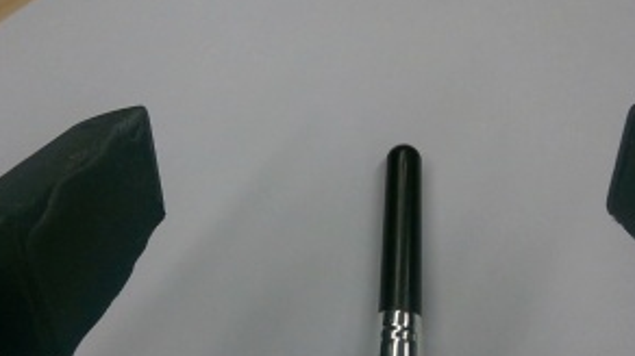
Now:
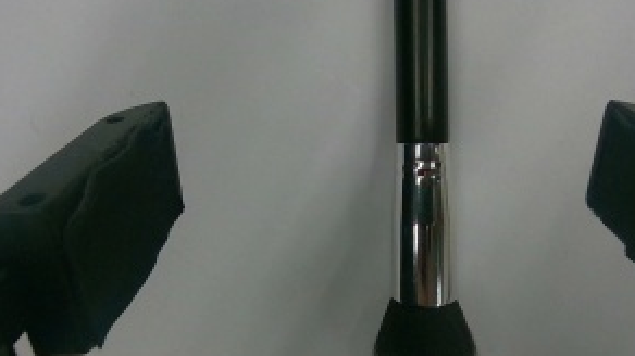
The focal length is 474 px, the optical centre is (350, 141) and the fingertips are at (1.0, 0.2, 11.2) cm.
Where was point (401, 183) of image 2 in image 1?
[379, 346]
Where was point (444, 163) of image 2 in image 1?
[418, 333]
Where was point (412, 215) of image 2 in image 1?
out of view
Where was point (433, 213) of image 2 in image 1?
out of view
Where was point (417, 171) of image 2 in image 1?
[394, 334]
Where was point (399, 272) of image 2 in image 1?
out of view
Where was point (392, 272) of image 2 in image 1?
out of view
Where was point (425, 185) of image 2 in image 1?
[400, 345]
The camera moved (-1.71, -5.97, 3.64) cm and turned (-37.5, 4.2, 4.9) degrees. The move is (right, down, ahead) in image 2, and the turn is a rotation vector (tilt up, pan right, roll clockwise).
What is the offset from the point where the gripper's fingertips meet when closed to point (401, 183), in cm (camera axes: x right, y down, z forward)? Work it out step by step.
Match in image 1: (379, 346)
Lens distortion: small
Without the rotation = (379, 346) rotated by (37.5, -4.2, -4.9) degrees = (346, 20)
Shift in y = 20 - 183 = -163 px
Pixels from centre = 20 - 141 = -121 px
Depth = (focal length * move down - pixels from centre * move ahead) / shift = (474 * (-5.97) - (-121) * 3.64) / (-163) = (-2829.78 - (-440.44)) / (-163) = -2389.34 / (-163) = 14.7 cm
Right of the camera = (x - centre x) * depth / focal length = (401 - 350) * 14.7 / 474 = 1.6 cm
Down from the camera = (y - centre y) * depth / focal length = (183 - 141) * 14.7 / 474 = 1.3 cm
Offset = (right, down, depth) - fingertips = (1.6, 1.3, 14.7) - (1.0, 0.2, 11.2) = (0.6, 1.1, 3.5) cm
Is that point where the fingertips would close? no
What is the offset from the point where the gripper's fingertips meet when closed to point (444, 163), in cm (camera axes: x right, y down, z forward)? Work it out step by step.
Match in image 1: (418, 333)
Lens distortion: small
Without the rotation = (418, 333) rotated by (37.5, -4.2, -4.9) degrees = (382, 5)
Shift in y = 5 - 163 = -158 px
Pixels from centre = 5 - 141 = -136 px
Depth = (focal length * move down - pixels from centre * move ahead) / shift = (474 * (-5.97) - (-136) * 3.64) / (-158) = (-2829.78 - (-495.04)) / (-158) = -2334.74 / (-158) = 14.8 cm
Right of the camera = (x - centre x) * depth / focal length = (444 - 350) * 14.8 / 474 = 2.9 cm
Down from the camera = (y - centre y) * depth / focal length = (163 - 141) * 14.8 / 474 = 0.7 cm
Offset = (right, down, depth) - fingertips = (2.9, 0.7, 14.8) - (1.0, 0.2, 11.2) = (1.9, 0.5, 3.6) cm
Is that point where the fingertips would close? no
